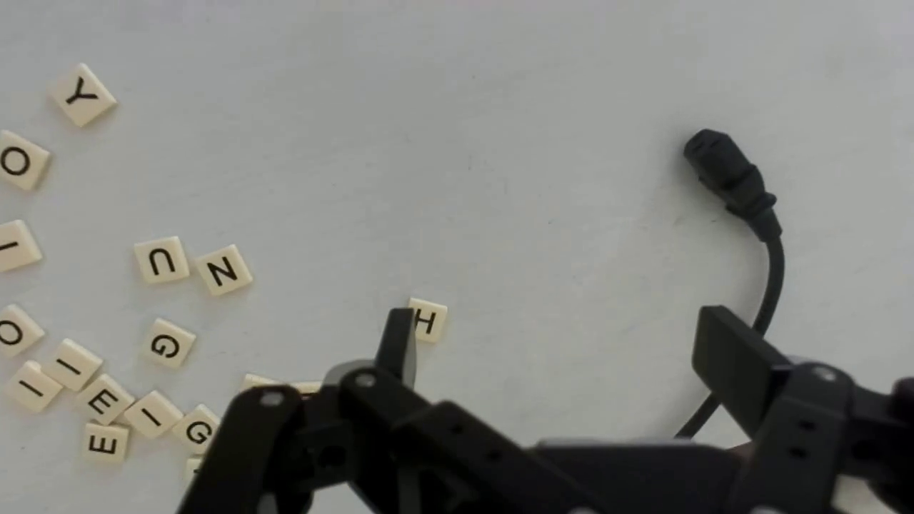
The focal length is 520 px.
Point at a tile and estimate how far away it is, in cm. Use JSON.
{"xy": [81, 95], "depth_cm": 21.0}
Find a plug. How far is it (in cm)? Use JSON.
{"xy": [728, 173], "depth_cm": 22.7}
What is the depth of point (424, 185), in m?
0.24
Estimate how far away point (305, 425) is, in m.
0.11
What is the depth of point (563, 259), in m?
0.25
